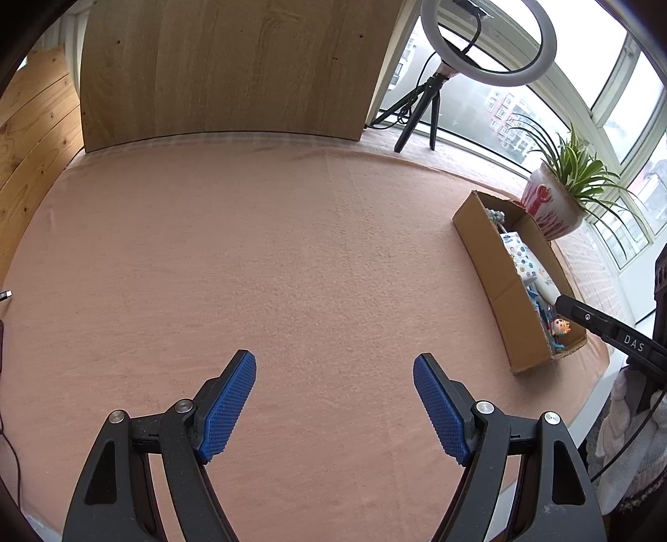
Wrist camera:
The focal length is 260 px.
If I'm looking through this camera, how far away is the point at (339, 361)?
208 millimetres.

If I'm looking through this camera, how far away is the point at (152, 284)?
194 millimetres.

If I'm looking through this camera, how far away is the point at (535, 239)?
347 millimetres.

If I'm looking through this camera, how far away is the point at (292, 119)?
368 millimetres.

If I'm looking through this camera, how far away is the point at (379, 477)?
161 millimetres.

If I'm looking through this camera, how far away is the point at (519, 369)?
235 millimetres.

